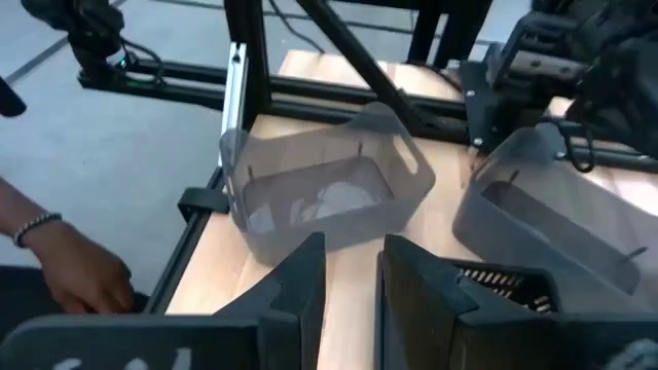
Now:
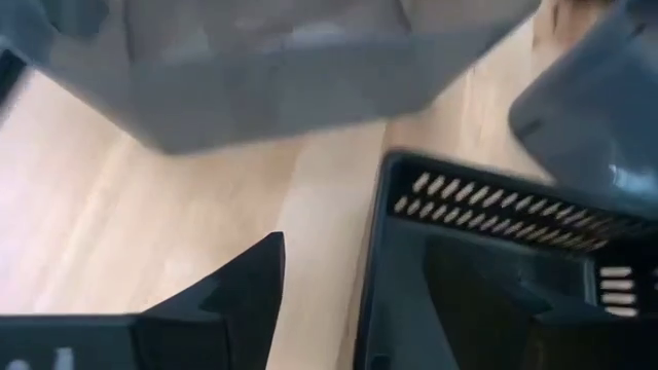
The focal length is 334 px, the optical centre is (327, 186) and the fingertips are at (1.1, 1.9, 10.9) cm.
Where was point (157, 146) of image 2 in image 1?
[268, 262]
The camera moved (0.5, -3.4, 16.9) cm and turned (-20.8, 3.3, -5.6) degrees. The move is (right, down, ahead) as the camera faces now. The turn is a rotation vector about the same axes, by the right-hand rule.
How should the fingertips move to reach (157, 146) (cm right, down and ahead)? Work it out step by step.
Same point in image 1: (268, 262)
Lens distortion: small
Corrected for the turn = (268, 262) rotated by (20.8, -3.3, 5.6) degrees = (247, 132)
Shift in x = 247 - 157 = 90 px
Pixels from centre = 247 - 327 = -80 px
Depth = (focal length × move right - pixels from centre × move ahead) / shift = (334 × 0.5 - (-80) × 16.9) / 90 = (167 - (-1352)) / 90 = 1519 / 90 = 16.9 cm
Right of the camera = (x - centre x) × depth / focal length = (157 - 327) × 16.9 / 334 = -8.6 cm
Down from the camera = (y - centre y) × depth / focal length = (146 - 186) × 16.9 / 334 = -2.0 cm
Offset = (right, down, depth) - fingertips = (-8.6, -2.0, 16.9) - (1.1, 1.9, 10.9) = (-9.7, -3.9, 6.0) cm
Between the fingers? no
